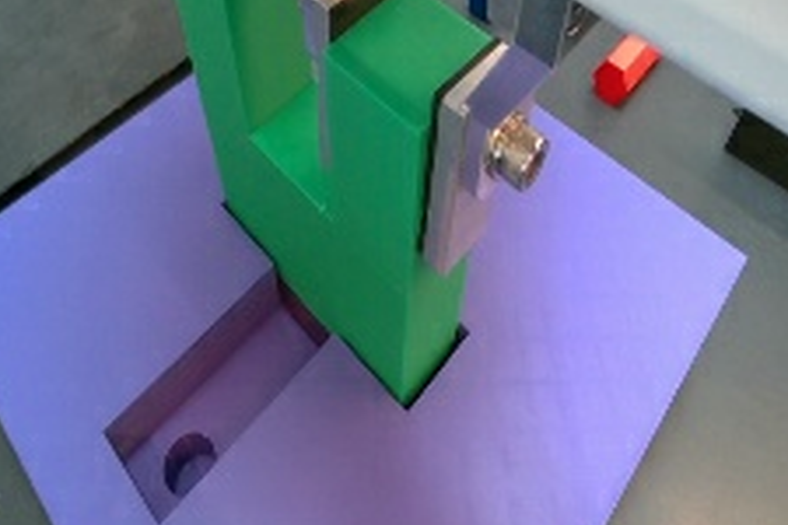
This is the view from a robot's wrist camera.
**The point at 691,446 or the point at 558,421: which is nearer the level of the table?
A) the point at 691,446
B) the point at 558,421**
A)

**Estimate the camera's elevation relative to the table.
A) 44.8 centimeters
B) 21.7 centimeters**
B)

